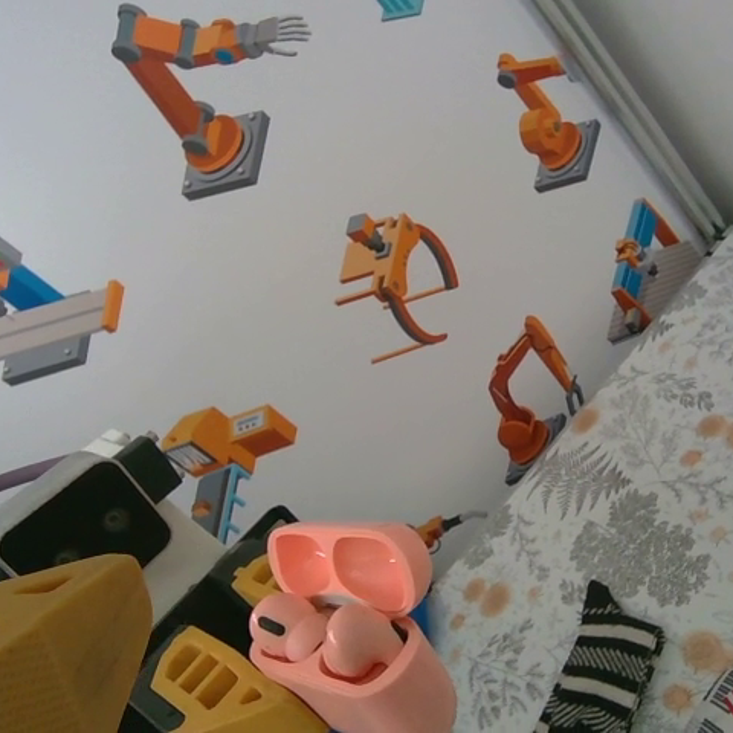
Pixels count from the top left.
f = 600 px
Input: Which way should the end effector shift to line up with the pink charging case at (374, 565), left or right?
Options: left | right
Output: left
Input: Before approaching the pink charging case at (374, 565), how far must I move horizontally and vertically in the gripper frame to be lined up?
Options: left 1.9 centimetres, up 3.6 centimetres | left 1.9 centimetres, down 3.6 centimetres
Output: left 1.9 centimetres, down 3.6 centimetres
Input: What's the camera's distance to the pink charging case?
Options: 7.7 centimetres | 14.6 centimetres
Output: 14.6 centimetres
